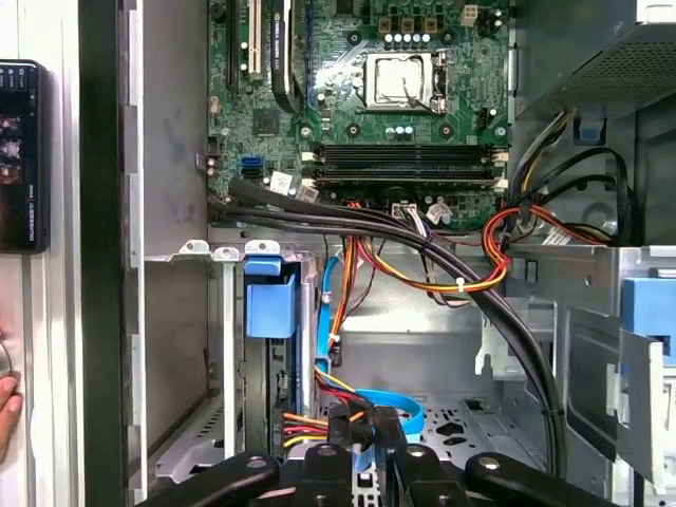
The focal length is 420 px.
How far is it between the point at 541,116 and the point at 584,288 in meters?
0.174

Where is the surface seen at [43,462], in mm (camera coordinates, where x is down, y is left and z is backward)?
(186, 270, -378)

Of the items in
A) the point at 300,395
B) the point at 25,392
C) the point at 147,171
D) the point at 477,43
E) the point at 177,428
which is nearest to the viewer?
the point at 300,395

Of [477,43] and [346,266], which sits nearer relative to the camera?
[346,266]

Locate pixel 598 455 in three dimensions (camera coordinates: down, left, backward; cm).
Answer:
(9.9, -13.1, -20.8)

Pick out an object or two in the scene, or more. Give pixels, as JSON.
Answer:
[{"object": "blue ribbon cable", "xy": [415, 420]}]

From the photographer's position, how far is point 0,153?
1.172 feet

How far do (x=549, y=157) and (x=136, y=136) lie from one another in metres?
0.306

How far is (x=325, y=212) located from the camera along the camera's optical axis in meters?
0.274

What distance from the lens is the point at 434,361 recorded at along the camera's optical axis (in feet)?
1.178

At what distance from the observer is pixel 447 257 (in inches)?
10.75

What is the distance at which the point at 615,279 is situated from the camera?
19.7 cm

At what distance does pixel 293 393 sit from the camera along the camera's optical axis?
217 mm

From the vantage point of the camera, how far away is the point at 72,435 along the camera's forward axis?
37.7 centimetres

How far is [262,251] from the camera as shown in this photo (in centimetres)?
20.2

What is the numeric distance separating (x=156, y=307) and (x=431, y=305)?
0.217 metres

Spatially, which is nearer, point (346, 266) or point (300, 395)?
point (300, 395)

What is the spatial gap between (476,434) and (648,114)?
0.928 ft
